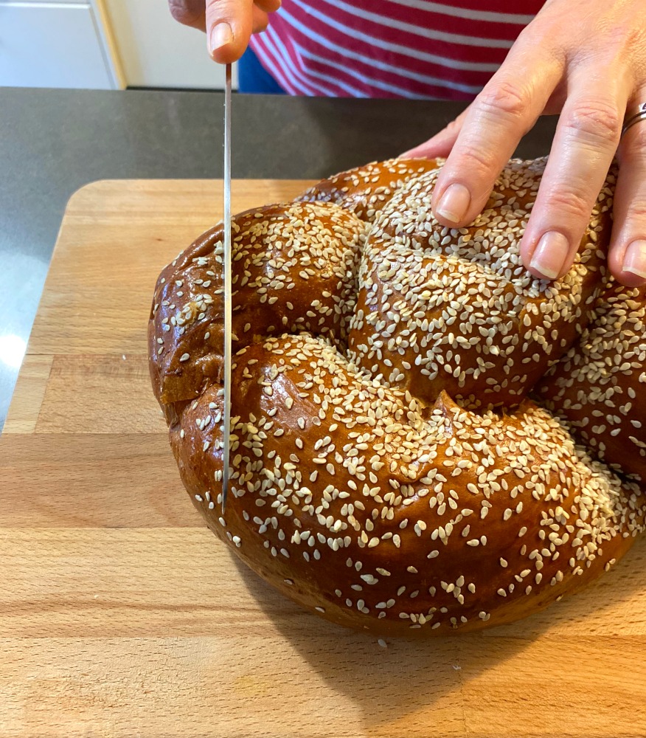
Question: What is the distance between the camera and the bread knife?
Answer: 38.8 cm

